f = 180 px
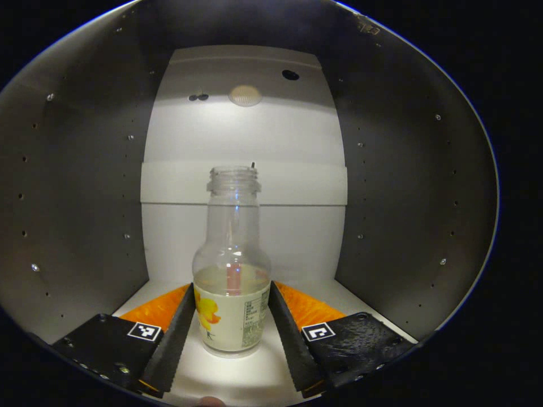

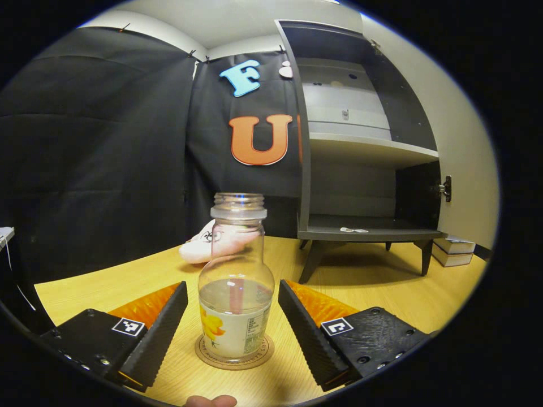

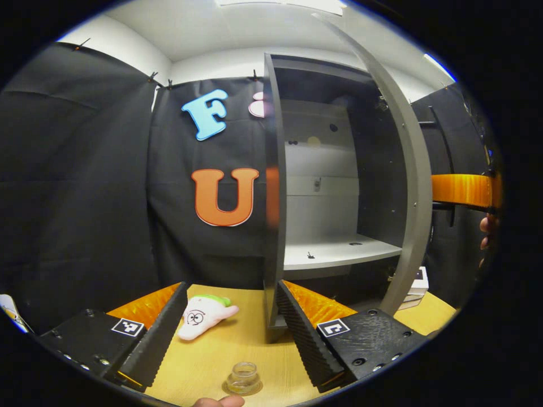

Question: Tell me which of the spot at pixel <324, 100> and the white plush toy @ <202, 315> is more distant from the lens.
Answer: The spot at pixel <324, 100>

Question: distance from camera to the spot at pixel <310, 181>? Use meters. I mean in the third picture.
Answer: Approx. 0.591 m

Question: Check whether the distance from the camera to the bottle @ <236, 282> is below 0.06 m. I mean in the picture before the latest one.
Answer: Nope

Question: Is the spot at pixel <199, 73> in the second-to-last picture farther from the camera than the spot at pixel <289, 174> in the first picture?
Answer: Yep

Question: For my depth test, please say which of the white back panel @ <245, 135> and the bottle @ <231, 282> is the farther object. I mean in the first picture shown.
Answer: The white back panel

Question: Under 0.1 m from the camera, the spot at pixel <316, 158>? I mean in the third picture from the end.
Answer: Nope

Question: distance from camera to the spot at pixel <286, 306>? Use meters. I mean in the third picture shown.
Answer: Approx. 0.121 m

